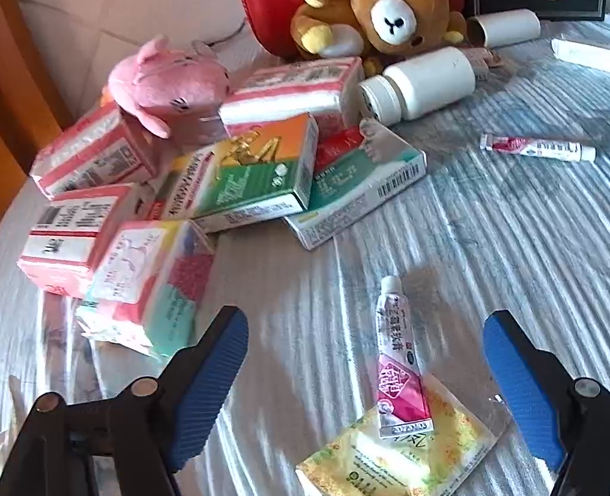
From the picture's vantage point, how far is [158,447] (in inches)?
2.50

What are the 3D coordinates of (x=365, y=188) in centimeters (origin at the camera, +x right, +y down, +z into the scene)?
(4.0, -3.9, 24.0)

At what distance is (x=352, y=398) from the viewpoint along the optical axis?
17.9 centimetres

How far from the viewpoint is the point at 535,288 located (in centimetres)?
18.3

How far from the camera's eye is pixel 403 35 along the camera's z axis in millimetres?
301

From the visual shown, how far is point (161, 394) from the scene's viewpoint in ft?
0.255

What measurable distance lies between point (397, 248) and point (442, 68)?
0.168 m

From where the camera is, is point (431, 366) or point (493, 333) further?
point (431, 366)

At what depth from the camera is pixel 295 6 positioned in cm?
37.1

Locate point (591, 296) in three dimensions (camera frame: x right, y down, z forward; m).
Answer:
(0.163, 0.033, 0.166)

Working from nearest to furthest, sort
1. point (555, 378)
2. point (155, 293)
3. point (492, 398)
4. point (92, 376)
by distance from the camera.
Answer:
point (555, 378)
point (492, 398)
point (155, 293)
point (92, 376)

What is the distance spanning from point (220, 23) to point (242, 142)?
475 millimetres

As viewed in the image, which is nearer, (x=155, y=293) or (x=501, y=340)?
(x=501, y=340)

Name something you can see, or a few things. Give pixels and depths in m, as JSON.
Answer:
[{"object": "yellow sachet", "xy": [394, 466], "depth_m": 0.141}, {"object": "brown bear plush", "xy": [385, 9], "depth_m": 0.285}, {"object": "small pink-and-white tube", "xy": [399, 357], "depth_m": 0.169}, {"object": "white bottle", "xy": [418, 86], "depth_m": 0.271}, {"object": "pink plush", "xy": [166, 89], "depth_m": 0.286}]

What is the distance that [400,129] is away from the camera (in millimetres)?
302

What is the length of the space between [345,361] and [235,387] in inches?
2.55

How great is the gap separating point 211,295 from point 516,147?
0.251 metres

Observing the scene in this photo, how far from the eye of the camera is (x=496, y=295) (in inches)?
7.41
